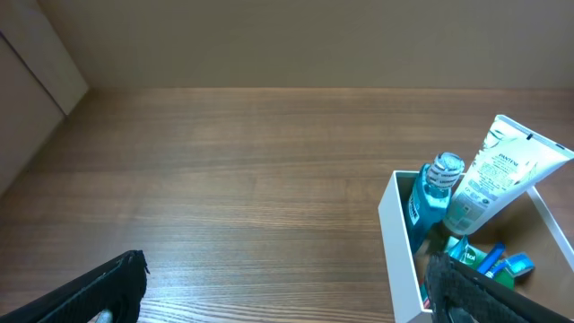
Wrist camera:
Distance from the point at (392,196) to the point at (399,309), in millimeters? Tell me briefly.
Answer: About 143 mm, straight-line.
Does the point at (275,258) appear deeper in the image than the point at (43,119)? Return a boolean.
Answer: false
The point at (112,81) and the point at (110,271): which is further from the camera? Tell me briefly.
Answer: The point at (112,81).
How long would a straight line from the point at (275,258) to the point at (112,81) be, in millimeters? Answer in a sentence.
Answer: It comes to 601 mm.
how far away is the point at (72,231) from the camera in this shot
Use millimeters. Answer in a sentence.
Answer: That's 472 mm.
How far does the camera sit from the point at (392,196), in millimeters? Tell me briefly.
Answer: 405 mm.
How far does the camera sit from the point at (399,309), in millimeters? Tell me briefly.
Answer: Around 360 mm.
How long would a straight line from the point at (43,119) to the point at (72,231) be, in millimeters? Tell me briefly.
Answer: 287 mm or so.
